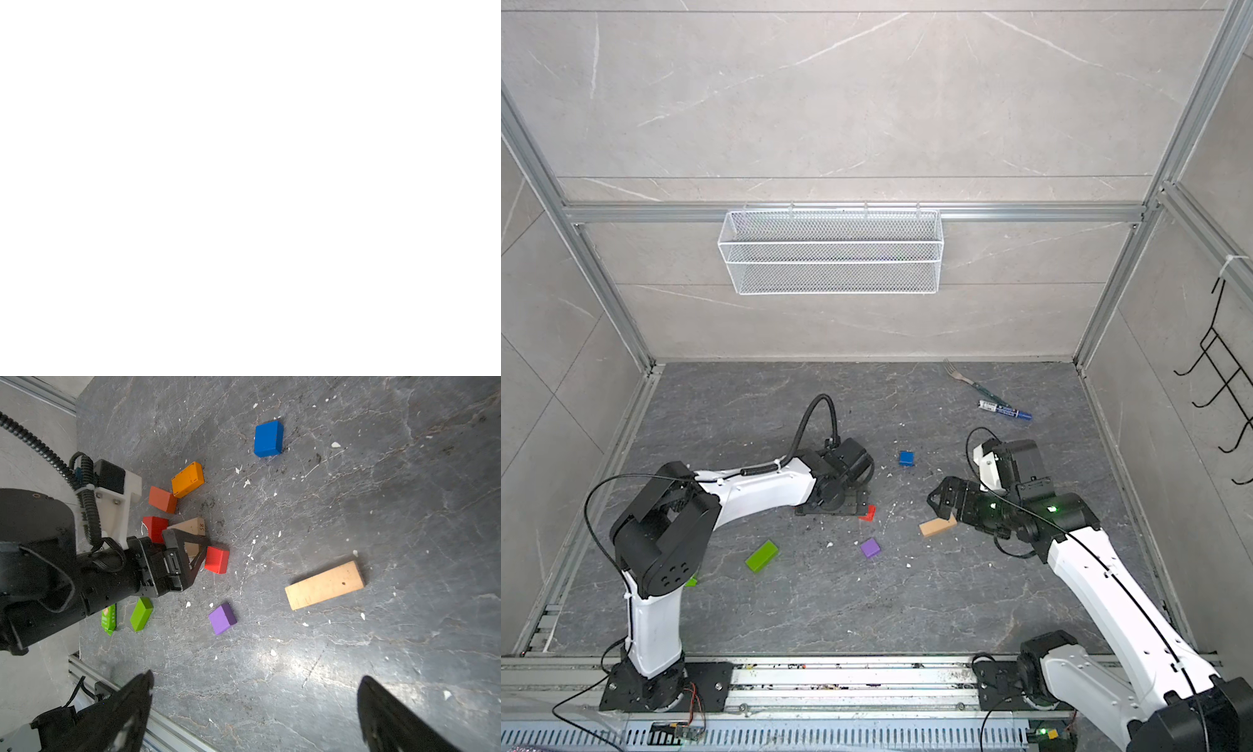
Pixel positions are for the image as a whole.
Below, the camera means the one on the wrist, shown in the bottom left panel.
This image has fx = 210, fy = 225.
The z-distance from the camera to the purple cube at pixel (223,617) is 0.280 m.
From the viewpoint of this photo, point (413,708) is 0.178 m away.
The nearer to the camera, of the green wrapper at pixel (108,617) and the red cube at pixel (216,560), is the red cube.
The tan bar at pixel (202,527) has a depth from the camera of 0.315 m.
The estimated depth of the blue cube at pixel (268,439) from the camera is 0.241 m.
Checking point (335,640) against point (265,657), the farther from the camera turns out to be point (265,657).
As the crow flies, point (265,657) to the tan bar at pixel (202,527) is 0.190 m.
Point (428,661) has a depth from the camera of 0.172 m.
